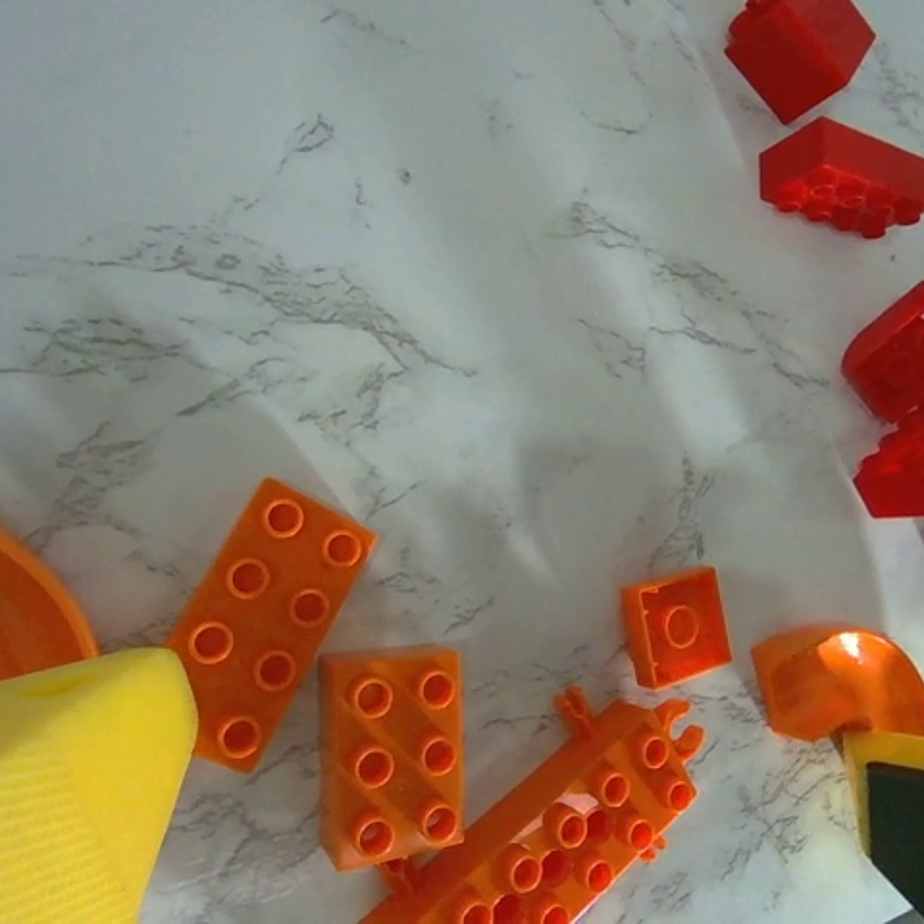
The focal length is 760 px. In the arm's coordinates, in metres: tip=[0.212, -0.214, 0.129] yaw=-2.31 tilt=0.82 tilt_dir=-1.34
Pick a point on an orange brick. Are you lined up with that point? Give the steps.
Orange brick: pixel (258, 616)
Spot straight below the gripper: (344, 623)
Error right in the picture ≈ -0.021 m
Error up in the picture ≈ 0.002 m
Picture right, in the arm's axes = (cos(yaw), sin(yaw)) = (cos(-2.31), sin(-2.31)) = (-0.674, -0.739)
Picture up, in the arm's axes = (-sin(yaw), cos(yaw)) = (0.739, -0.674)
Move = error right · picture right + error up · picture up = -0.021 · (-0.674, -0.739) + 0.002 · (0.739, -0.674) = (0.016, 0.014) m
New position = tip + move = (0.212, -0.214) + (0.016, 0.014) = (0.228, -0.200) m
Distance to move = √(0.016² + 0.014²) = 0.021 m
Lined up (within 0.02 m)? 0.021 ≥ 0.02, so no
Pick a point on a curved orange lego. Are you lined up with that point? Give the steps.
Curved orange lego: pixel (830, 678)
Spot straight below the gripper: (344, 623)
Error right in the picture ≈ 0.158 m
Error up in the picture ≈ -0.021 m
Picture right, in the arm's axes = (cos(yaw), sin(yaw)) = (cos(-2.31), sin(-2.31)) = (-0.674, -0.739)
Picture up, in the arm's axes = (-sin(yaw), cos(yaw)) = (0.739, -0.674)
Move = error right · picture right + error up · picture up = 0.158 · (-0.674, -0.739) + (-0.021) · (0.739, -0.674) = (-0.122, -0.103) m
New position = tip + move = (0.212, -0.214) + (-0.122, -0.103) = (0.090, -0.317) m
Distance to move = √((-0.122)² + (-0.103)²) = 0.160 m
Lined up (within 0.02 m)? 0.160 ≥ 0.02, so no
